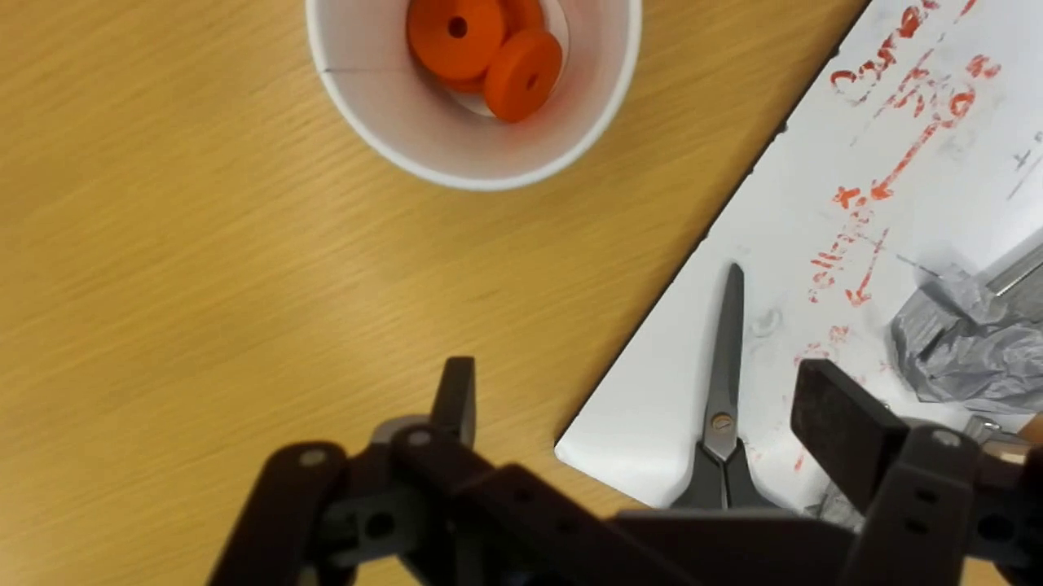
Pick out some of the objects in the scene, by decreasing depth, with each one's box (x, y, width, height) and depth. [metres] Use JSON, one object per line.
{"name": "black scissors", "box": [671, 264, 105, 245], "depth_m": 0.315}
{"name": "crumpled silver tape", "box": [890, 269, 153, 144], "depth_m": 0.289}
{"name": "whiteboard", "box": [555, 0, 488, 508], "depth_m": 0.262}
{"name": "orange disc", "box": [439, 77, 46, 17], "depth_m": 0.248}
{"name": "orange disc", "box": [484, 28, 78, 94], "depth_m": 0.238}
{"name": "white cup", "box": [306, 0, 336, 191], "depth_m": 0.181}

